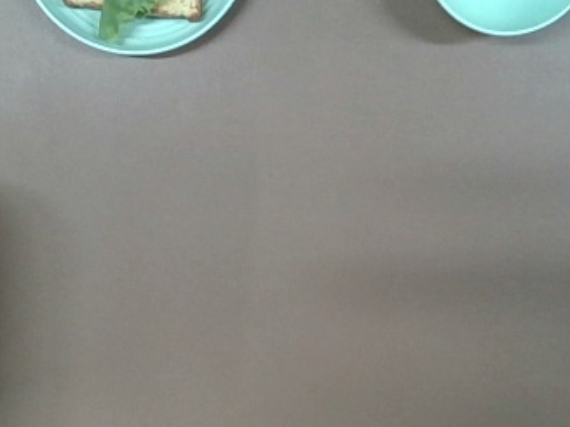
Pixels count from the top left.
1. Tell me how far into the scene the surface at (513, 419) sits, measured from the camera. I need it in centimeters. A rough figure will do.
65 centimeters
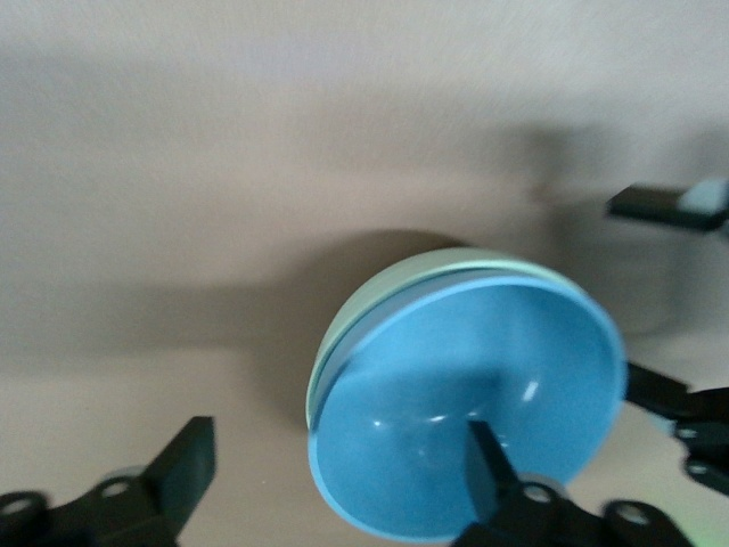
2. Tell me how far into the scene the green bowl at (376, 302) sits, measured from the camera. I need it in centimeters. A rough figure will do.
17 centimeters
